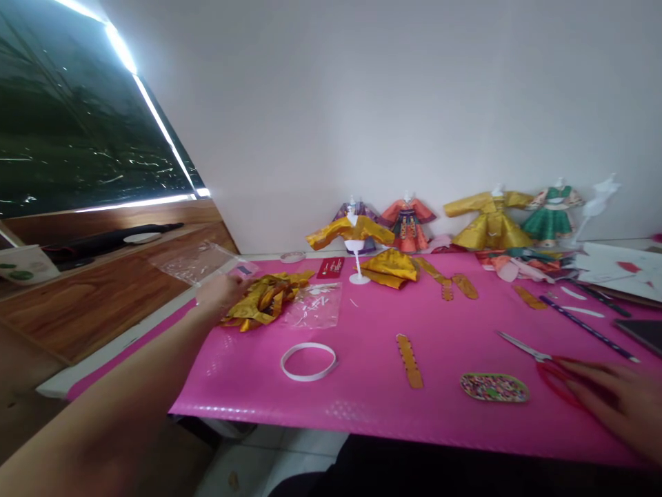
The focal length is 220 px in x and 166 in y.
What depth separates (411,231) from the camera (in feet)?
2.19

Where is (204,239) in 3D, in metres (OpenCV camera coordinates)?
(-0.430, -0.038, 0.754)

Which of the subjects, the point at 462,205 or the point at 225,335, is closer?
the point at 225,335

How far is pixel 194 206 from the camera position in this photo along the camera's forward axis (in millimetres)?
858

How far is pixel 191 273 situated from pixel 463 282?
0.71 meters

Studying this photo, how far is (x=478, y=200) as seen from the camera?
1.919ft

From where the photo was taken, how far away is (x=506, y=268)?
0.51 m

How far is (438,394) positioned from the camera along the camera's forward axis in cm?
27.3

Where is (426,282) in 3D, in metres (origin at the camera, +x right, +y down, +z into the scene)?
(0.245, 0.115, 0.537)

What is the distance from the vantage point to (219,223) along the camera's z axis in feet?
2.75

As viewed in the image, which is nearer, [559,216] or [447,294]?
[447,294]

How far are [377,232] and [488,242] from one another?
42.8cm

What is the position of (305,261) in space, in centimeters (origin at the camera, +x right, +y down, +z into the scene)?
(-9.0, 6.3, 78.6)

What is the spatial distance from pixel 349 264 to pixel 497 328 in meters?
0.42

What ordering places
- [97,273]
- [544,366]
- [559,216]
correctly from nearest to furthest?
[544,366]
[97,273]
[559,216]

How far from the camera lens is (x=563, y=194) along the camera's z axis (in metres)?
0.53

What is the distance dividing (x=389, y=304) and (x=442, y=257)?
30.2cm

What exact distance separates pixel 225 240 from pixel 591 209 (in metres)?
1.15

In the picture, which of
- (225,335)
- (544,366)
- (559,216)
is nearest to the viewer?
(544,366)

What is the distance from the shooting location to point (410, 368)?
1.047ft

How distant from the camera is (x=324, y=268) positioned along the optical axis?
2.271 feet

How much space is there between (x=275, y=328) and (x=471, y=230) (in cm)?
62.2
